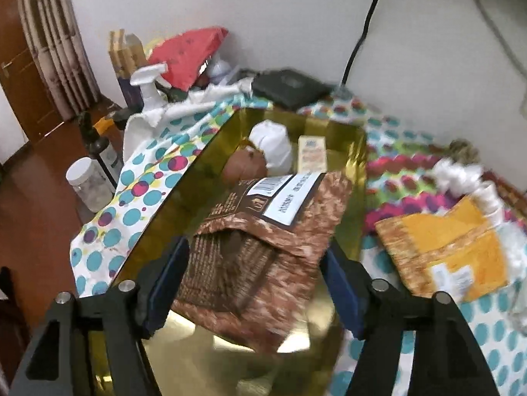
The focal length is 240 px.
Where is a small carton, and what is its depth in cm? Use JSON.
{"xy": [311, 150], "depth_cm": 24.2}
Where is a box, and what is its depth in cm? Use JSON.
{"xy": [192, 169], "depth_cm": 21.4}
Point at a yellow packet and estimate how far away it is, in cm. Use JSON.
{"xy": [449, 243], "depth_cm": 14.3}
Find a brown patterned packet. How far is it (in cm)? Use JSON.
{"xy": [273, 243], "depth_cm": 10.3}
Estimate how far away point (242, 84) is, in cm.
39.9
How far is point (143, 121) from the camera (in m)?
0.359
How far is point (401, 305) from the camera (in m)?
0.062
